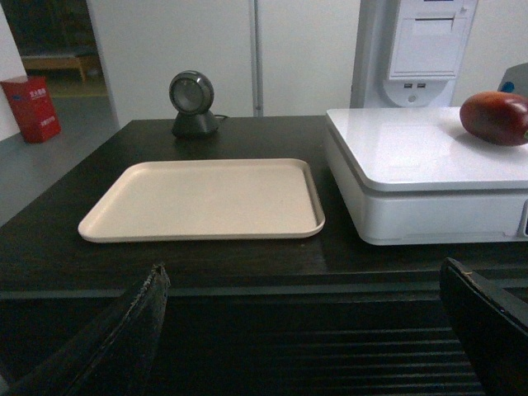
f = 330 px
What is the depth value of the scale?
It's 33.2 cm away.
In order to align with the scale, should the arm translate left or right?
Right!
